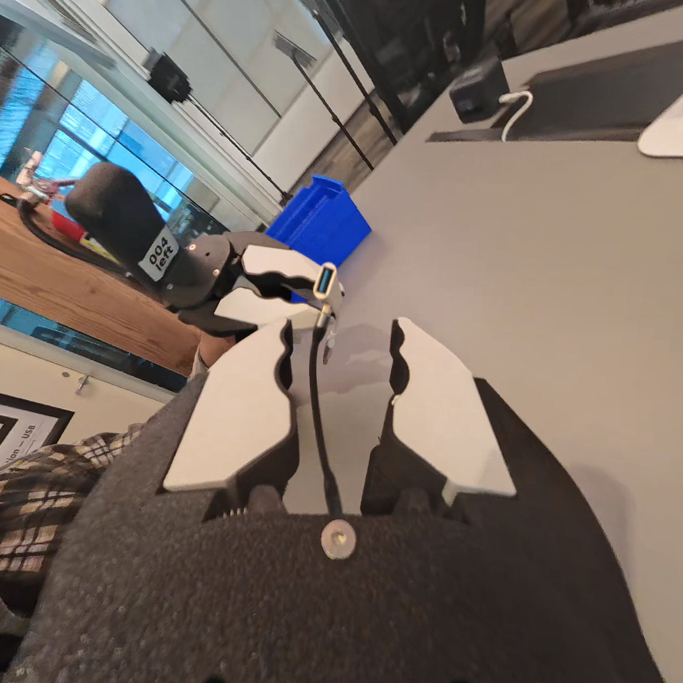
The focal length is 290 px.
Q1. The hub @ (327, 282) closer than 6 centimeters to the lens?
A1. No

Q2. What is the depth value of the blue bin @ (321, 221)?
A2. The camera is 48.9 centimeters from the blue bin @ (321, 221).

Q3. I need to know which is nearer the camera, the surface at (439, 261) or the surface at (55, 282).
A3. It looks like the surface at (439, 261) is nearer.

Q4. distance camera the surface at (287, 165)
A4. Maybe 456.6 centimeters.

